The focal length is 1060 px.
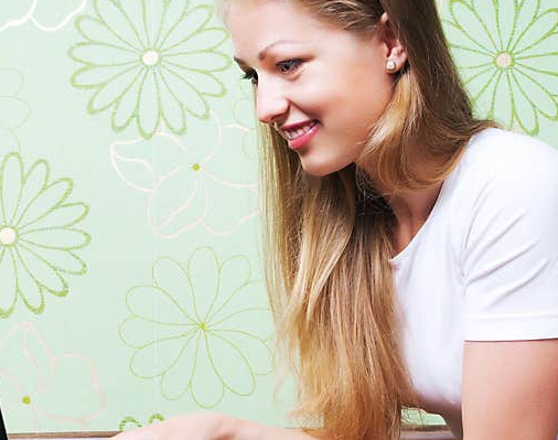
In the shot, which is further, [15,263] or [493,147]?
[15,263]

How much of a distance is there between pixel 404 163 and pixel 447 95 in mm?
113

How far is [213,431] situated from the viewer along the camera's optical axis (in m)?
1.21

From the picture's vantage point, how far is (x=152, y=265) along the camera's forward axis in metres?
2.05

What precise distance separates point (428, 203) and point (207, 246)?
2.60 ft

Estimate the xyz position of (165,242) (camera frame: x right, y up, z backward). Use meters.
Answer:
(-0.22, -0.04, -2.05)

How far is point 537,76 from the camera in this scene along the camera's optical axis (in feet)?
7.04

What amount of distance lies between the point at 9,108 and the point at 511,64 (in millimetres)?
986

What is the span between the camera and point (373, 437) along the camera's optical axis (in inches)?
55.4

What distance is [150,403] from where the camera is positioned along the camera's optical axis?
204 centimetres

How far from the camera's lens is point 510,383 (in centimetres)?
111

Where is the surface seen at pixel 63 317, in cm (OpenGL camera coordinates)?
(-41, -19, -204)

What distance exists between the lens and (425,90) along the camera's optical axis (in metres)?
1.29

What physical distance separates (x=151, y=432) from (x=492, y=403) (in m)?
0.37

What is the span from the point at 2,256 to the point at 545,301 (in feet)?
4.00

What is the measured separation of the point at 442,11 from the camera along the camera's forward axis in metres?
2.12

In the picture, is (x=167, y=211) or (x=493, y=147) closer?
(x=493, y=147)

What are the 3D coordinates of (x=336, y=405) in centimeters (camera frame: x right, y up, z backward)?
(8, -25, -140)

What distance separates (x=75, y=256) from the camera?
204cm

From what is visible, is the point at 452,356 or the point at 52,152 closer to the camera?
the point at 452,356

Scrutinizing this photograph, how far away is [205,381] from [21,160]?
1.80ft
